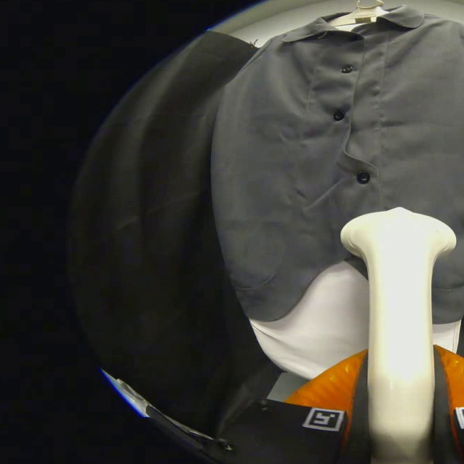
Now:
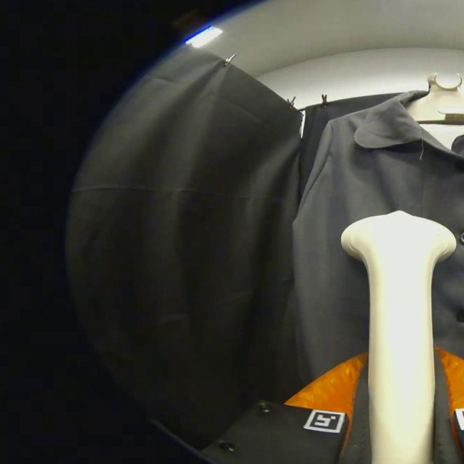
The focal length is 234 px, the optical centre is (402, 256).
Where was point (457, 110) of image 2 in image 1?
[366, 15]
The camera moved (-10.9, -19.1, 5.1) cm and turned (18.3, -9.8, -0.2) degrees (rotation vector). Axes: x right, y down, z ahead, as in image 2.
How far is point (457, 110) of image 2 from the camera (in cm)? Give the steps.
In image 1: (366, 15)
Lens distortion: too large to triangulate
Estimated depth ≈ 28.8 cm
